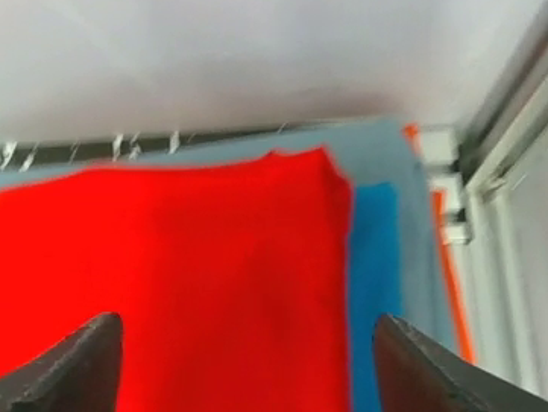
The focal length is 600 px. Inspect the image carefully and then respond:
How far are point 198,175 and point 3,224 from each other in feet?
0.285

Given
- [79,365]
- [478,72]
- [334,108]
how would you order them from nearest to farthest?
1. [79,365]
2. [478,72]
3. [334,108]

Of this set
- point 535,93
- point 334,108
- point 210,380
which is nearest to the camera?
point 210,380

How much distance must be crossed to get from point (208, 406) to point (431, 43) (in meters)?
0.186

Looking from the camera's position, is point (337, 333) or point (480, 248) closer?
point (337, 333)

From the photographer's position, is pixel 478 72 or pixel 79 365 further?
pixel 478 72

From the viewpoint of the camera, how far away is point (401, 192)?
280 mm

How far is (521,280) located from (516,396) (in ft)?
0.900

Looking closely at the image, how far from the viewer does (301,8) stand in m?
0.247

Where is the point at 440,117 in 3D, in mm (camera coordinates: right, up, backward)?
(95, 50, -346)

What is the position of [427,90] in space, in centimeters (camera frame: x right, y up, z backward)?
(7.9, 5.9, -31.7)

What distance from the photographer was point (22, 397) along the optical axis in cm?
8.9

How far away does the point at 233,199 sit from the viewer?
0.828 feet

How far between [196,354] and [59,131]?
0.171 metres

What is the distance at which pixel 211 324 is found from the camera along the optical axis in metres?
0.239

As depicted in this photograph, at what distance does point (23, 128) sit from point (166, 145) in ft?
0.261

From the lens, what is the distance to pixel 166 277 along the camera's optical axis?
0.246 meters

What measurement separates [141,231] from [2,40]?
0.335ft

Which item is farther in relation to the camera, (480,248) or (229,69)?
(480,248)

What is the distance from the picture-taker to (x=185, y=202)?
252 mm

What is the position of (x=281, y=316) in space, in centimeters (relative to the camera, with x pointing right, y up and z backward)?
(0.3, -4.5, -23.9)

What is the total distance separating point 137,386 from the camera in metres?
0.225

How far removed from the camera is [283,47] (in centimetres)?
27.3
